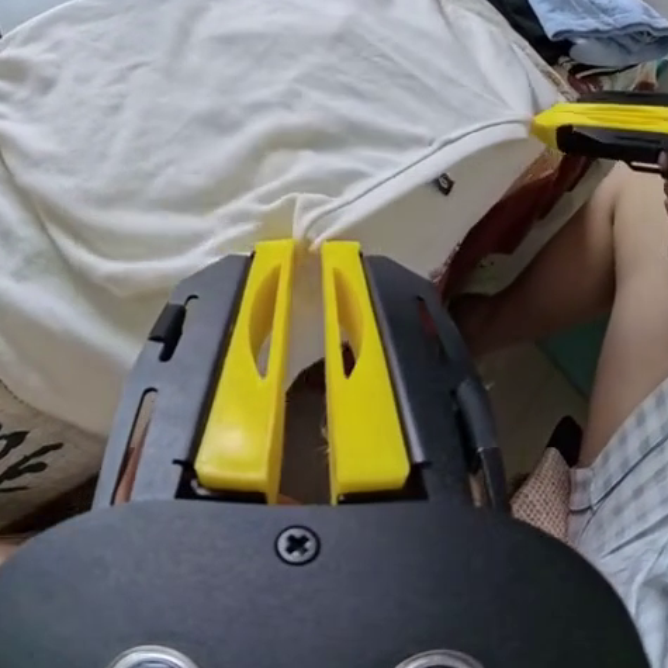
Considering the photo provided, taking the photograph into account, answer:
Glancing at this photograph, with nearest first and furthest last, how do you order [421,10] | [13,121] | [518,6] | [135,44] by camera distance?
[13,121]
[135,44]
[421,10]
[518,6]

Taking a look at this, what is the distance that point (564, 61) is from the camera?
44.9 cm

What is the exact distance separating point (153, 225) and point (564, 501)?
1.472 feet

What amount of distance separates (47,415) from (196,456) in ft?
0.710

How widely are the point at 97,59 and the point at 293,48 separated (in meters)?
0.163

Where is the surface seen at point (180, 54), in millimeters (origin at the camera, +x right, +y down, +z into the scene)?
(-121, -214, 240)

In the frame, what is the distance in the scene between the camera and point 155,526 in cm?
5.4

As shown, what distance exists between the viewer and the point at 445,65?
11.81 inches

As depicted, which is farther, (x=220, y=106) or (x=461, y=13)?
(x=461, y=13)

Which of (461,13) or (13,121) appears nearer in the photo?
(13,121)

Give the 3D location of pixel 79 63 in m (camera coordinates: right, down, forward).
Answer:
(-0.204, -0.202, 0.219)

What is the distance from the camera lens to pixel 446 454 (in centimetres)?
7.2

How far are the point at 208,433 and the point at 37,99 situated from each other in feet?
0.989

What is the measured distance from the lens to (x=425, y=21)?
0.319 meters

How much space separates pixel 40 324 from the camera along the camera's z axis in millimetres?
180

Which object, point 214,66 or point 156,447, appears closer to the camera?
point 156,447

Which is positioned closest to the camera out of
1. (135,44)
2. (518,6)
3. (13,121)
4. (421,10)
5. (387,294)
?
(387,294)

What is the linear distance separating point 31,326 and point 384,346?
19.8cm

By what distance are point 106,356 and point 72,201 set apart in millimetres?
94

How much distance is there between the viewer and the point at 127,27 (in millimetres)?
235

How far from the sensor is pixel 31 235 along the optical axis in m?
0.187

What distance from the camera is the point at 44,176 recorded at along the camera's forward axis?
0.625 feet

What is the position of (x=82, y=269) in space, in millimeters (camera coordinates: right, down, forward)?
(-138, -29, 188)
